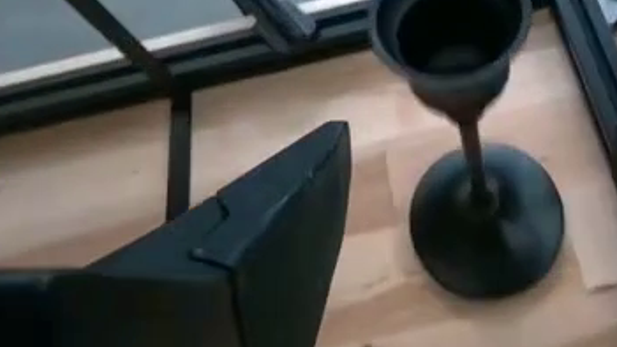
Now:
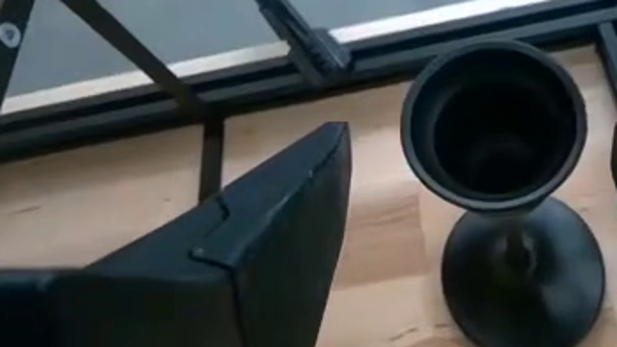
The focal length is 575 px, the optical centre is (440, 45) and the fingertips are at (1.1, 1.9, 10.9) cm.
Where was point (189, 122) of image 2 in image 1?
[157, 96]
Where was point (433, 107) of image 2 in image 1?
[395, 15]
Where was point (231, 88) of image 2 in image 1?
[199, 60]
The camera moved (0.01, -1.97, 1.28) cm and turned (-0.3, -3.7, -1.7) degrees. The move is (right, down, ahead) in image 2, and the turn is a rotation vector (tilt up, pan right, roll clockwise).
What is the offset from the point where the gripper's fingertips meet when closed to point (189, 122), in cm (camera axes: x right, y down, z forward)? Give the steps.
Match in image 1: (157, 96)
Lens distortion: small
With the camera's turn undone = (157, 96) rotated by (0.3, 3.7, 1.7) degrees = (201, 84)
Parallax in y = 84 - 122 = -38 px
Pixels from centre = 84 - 45 = 39 px
Depth = (focal length * move down - pixels from centre * move ahead) / parallax = (575 * (-1.97) - 39 * 1.28) / (-38) = (-1132.75 - 49.92) / (-38) = -1182.67 / (-38) = 31.1 cm
Right of the camera = (x - centre x) * depth / focal length = (189 - 440) * 31.1 / 575 = -13.6 cm
Down from the camera = (y - centre y) * depth / focal length = (122 - 45) * 31.1 / 575 = 4.2 cm
Offset = (right, down, depth) - fingertips = (-13.6, 4.2, 31.1) - (1.1, 1.9, 10.9) = (-14.7, 2.3, 20.2) cm
Is that point where the fingertips would close? no
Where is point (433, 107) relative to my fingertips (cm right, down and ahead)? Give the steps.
Match in image 1: (395, 15)
Lens distortion: small
With the camera's turn undone = (395, 15) rotated by (0.3, 3.7, 1.7) degrees = (433, 11)
Parallax in y = 11 - 107 = -96 px
Pixels from centre = 11 - 45 = -34 px
Depth = (focal length * move down - pixels from centre * move ahead) / parallax = (575 * (-1.97) - (-34) * 1.28) / (-96) = (-1132.75 - (-43.52)) / (-96) = -1089.23 / (-96) = 11.3 cm
Right of the camera = (x - centre x) * depth / focal length = (433 - 440) * 11.3 / 575 = -0.1 cm
Down from the camera = (y - centre y) * depth / focal length = (107 - 45) * 11.3 / 575 = 1.2 cm
Offset = (right, down, depth) - fingertips = (-0.1, 1.2, 11.3) - (1.1, 1.9, 10.9) = (-1.2, -0.7, 0.4) cm
Is that point where the fingertips would close? maybe
